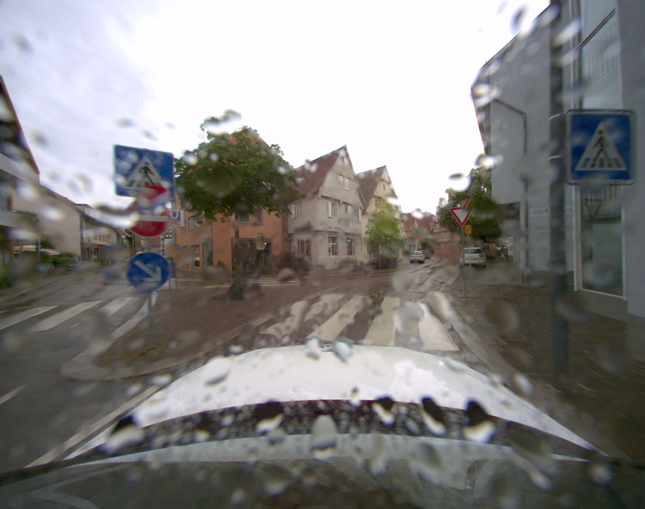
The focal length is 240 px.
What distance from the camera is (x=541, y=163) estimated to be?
9.35 feet

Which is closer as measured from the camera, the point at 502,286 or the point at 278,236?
the point at 502,286

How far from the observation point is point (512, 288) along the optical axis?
29.8 feet

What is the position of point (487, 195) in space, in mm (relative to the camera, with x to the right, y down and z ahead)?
(5566, -1982, 8369)

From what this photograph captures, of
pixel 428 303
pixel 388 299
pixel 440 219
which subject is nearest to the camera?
pixel 428 303

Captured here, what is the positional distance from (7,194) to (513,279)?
34.4 meters

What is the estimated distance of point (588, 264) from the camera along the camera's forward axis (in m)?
5.94

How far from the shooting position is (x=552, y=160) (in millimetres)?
2760

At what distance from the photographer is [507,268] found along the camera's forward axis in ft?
54.5

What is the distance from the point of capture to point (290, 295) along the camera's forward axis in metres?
8.63

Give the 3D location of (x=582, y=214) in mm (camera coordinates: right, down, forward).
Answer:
(6352, -945, 5989)

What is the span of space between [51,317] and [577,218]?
13795mm

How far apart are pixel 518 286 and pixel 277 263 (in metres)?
17.7

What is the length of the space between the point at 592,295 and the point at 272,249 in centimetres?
1990

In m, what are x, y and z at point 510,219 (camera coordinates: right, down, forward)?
(11.09, -2.02, 14.57)

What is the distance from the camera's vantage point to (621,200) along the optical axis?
3784 mm

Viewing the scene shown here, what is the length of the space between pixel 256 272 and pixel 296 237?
16.6 ft

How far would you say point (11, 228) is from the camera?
53.6ft

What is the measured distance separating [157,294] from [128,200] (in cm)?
726

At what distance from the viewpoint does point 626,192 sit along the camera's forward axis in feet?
12.2

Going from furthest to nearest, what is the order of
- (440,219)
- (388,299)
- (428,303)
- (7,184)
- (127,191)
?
1. (7,184)
2. (440,219)
3. (388,299)
4. (428,303)
5. (127,191)

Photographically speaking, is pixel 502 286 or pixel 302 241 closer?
pixel 502 286

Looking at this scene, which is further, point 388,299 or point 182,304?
point 388,299
